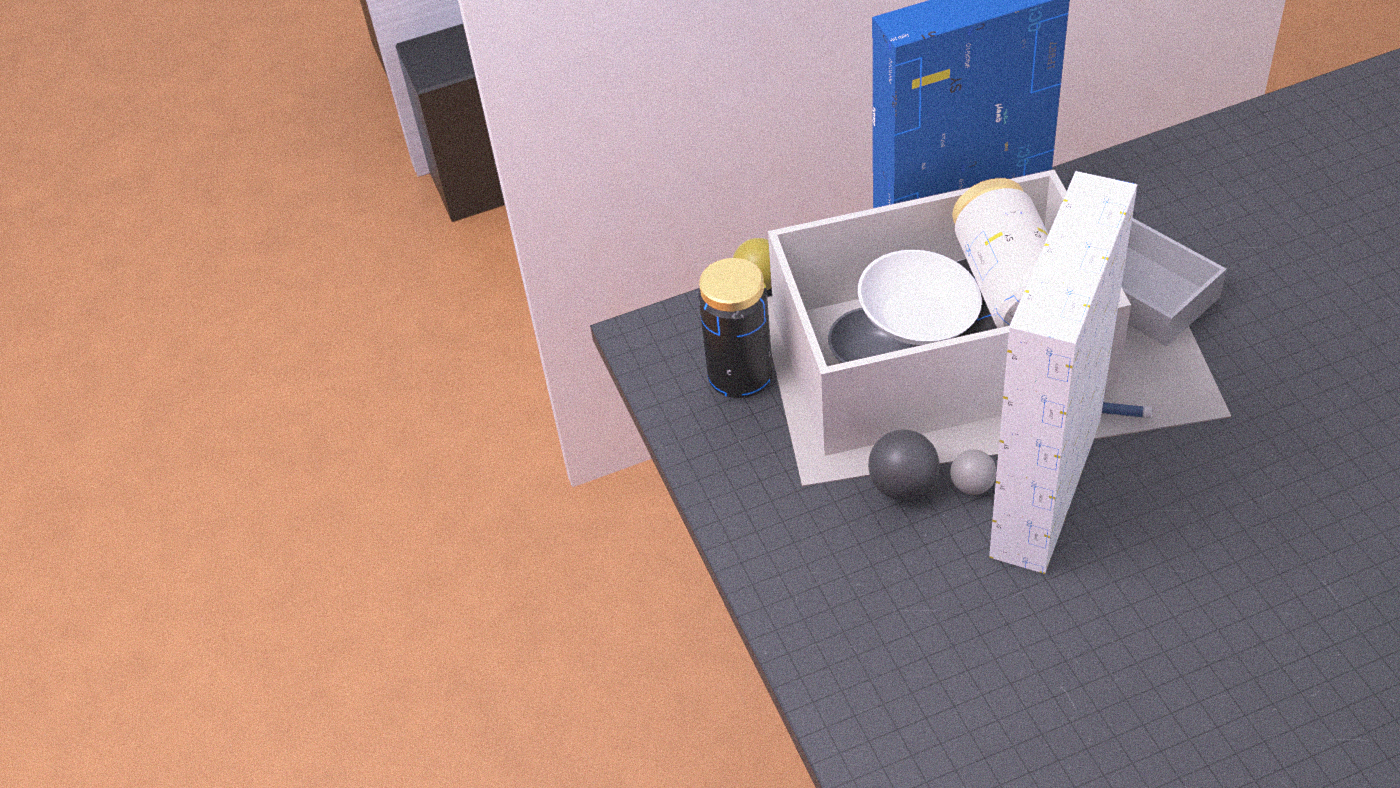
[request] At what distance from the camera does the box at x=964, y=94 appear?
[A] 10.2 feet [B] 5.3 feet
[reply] B
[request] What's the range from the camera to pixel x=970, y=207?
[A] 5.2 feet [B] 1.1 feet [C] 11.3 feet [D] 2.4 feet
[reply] A
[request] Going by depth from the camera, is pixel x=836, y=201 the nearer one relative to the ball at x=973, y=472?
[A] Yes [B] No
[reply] B
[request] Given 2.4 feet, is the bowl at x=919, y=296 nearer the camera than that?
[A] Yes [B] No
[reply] B
